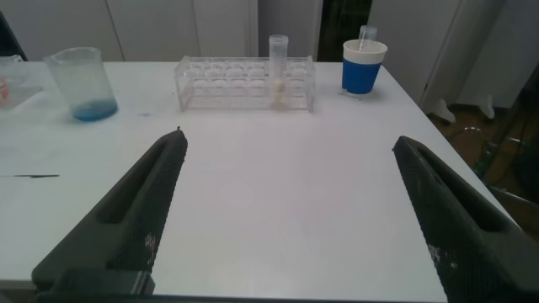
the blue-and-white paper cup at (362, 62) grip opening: 6.4 cm
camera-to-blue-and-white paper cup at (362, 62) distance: 48.2 cm
